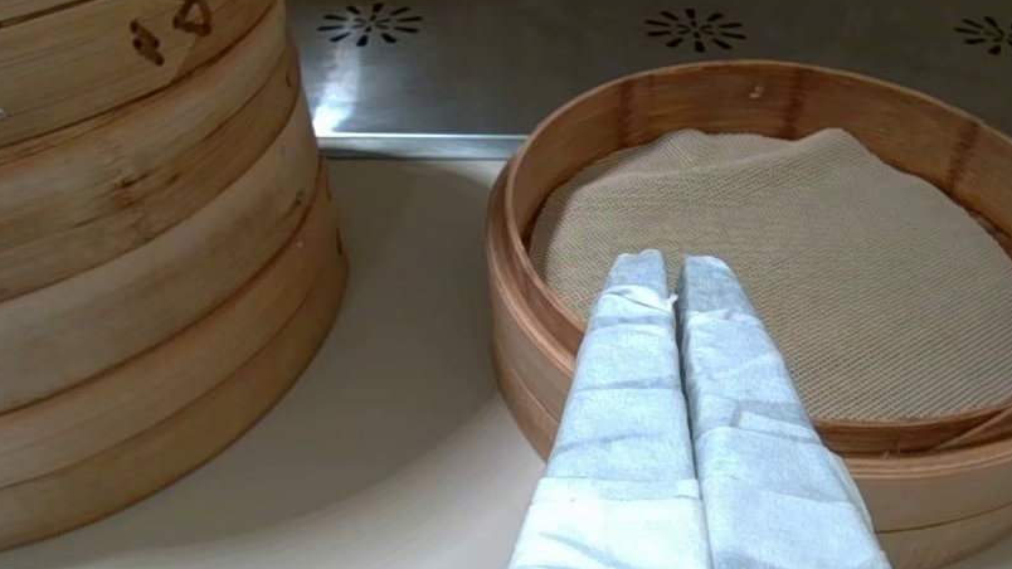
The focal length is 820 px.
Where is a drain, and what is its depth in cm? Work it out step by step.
Position in the image: (365, 23)
Opposite edges: (316, 30), (423, 19)
Size in the image = sqrt((423 - 316)**2 + (30 - 19)**2) = 108 px
True size ~ 7.7 cm
Distance from the camera = focal length * true size / size in the image = 820 * 7.7 / 108 = 58.5 cm
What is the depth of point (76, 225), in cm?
25.4
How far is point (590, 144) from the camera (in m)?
0.44
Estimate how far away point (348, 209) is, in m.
0.46
